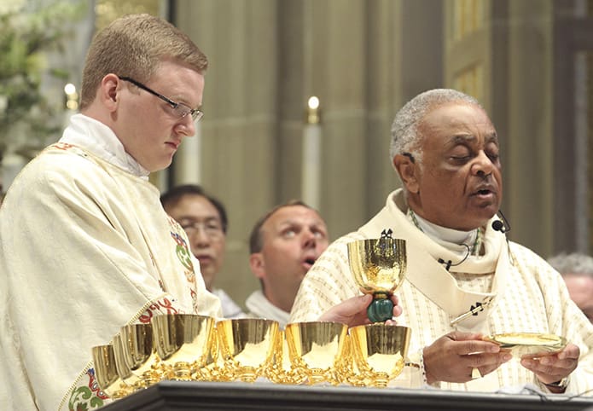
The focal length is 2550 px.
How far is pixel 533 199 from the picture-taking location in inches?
617

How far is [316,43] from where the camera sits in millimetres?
15568

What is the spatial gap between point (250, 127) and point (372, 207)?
977 mm

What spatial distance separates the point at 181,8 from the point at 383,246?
28.9 ft

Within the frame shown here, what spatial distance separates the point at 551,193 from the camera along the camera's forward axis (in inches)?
619

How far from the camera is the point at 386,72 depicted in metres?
15.3

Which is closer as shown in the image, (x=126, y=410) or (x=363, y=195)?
(x=126, y=410)

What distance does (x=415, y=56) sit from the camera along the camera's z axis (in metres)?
15.4

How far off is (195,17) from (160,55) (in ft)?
25.0

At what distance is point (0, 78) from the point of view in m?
12.5

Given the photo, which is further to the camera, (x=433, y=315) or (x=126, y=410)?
(x=433, y=315)

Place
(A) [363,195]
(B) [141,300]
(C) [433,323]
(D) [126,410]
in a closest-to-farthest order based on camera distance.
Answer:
1. (D) [126,410]
2. (B) [141,300]
3. (C) [433,323]
4. (A) [363,195]

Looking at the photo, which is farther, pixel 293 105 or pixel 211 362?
pixel 293 105

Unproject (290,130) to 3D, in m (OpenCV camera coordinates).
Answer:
(-0.04, -0.46, 15.71)

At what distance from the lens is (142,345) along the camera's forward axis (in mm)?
6271

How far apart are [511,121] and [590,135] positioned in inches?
36.0

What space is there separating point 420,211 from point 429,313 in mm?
513

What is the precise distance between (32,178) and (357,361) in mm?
1555

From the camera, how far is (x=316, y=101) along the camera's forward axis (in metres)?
12.1

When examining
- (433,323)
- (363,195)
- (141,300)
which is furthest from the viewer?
(363,195)

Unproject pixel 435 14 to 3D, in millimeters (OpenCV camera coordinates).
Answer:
(856, -1179, 15713)

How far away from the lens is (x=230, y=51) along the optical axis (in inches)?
613

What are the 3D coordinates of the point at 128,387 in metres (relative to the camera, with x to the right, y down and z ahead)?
(-0.42, 0.46, 6.38)
